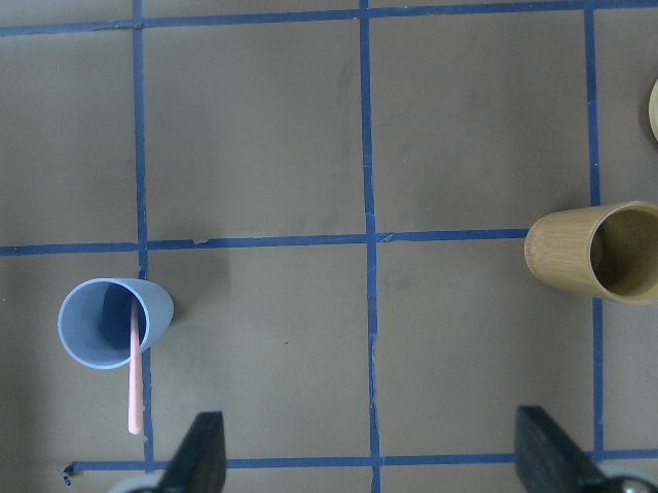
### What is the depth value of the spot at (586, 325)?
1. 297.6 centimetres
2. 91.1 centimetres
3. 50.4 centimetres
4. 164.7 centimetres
3.

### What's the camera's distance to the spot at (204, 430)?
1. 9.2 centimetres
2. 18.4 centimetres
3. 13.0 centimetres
3.

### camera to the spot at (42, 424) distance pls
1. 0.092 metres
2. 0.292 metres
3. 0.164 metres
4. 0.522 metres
4.

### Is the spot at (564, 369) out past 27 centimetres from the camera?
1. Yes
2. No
1.

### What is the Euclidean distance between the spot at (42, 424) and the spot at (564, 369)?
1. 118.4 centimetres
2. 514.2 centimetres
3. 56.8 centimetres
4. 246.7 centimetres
3.

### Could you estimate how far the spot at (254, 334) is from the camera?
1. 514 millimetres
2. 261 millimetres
1.

